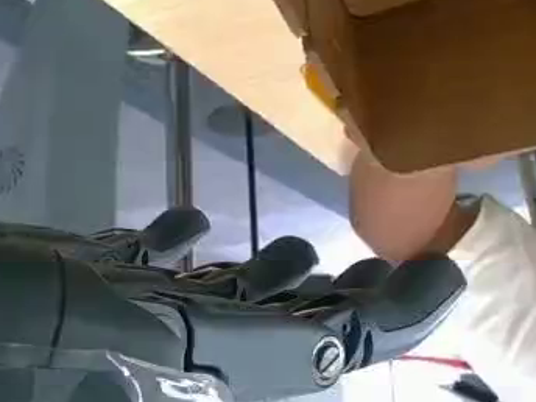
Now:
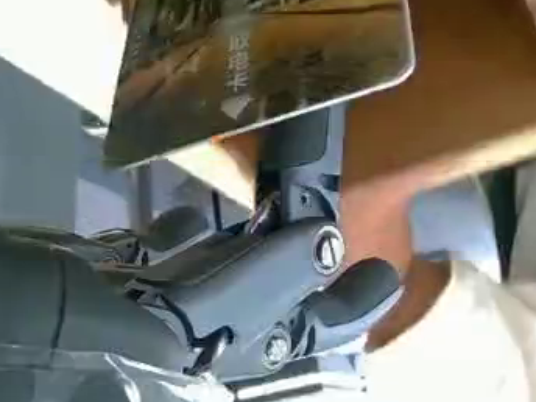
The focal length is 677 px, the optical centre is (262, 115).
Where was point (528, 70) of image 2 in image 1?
out of view
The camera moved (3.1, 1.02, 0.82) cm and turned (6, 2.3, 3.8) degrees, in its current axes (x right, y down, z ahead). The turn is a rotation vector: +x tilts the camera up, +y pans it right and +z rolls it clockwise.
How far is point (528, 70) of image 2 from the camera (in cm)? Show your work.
In image 1: out of view, so can't triangulate
Depth ≈ 19.5 cm
